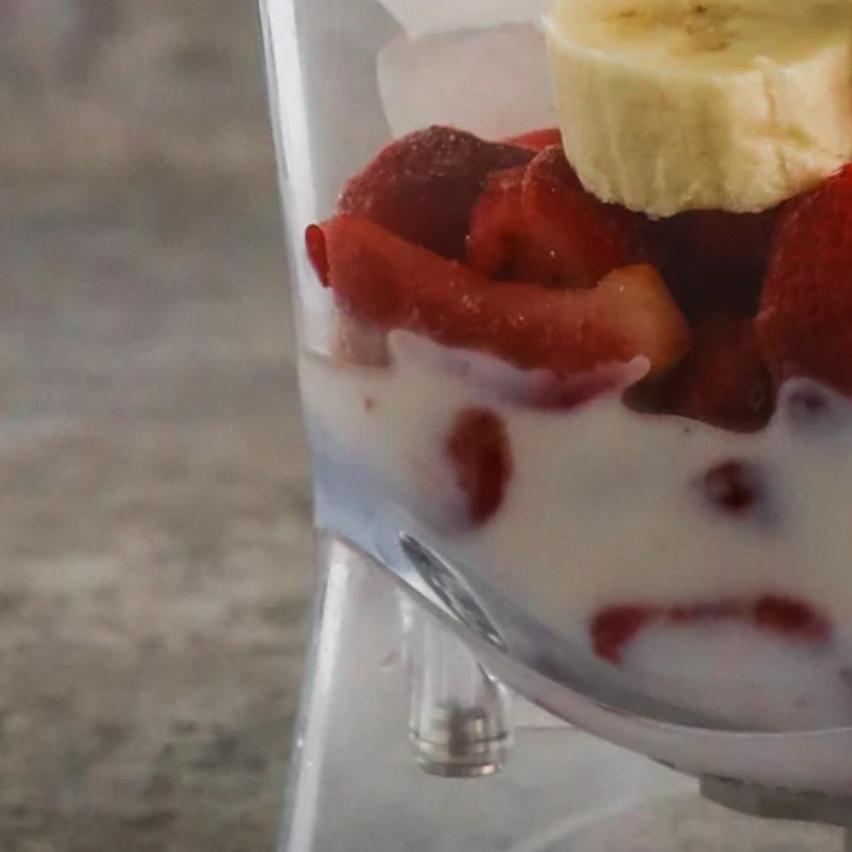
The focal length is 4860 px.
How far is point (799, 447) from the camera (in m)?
0.477
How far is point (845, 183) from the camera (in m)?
0.470
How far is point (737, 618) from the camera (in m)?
0.486
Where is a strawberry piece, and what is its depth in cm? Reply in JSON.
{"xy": [501, 307], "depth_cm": 48.9}
